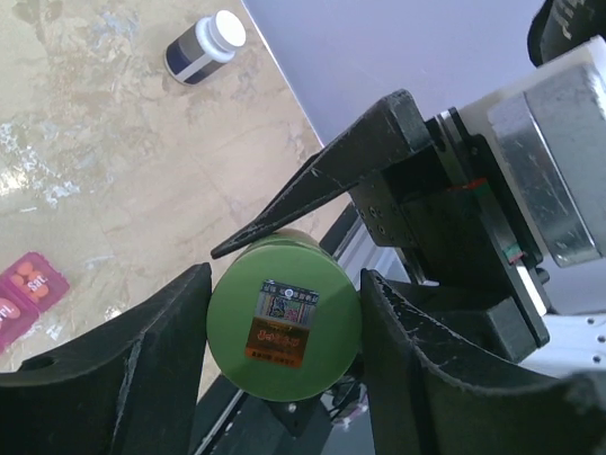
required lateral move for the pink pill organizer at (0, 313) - left
